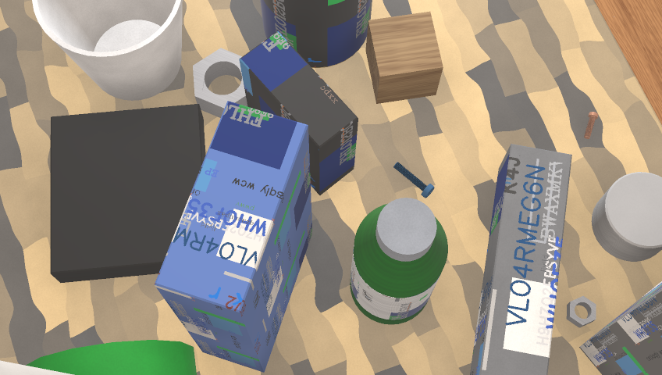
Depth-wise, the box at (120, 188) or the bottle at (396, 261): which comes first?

the bottle

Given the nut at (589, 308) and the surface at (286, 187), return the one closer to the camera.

the surface at (286, 187)

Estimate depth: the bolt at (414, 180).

about 601 millimeters

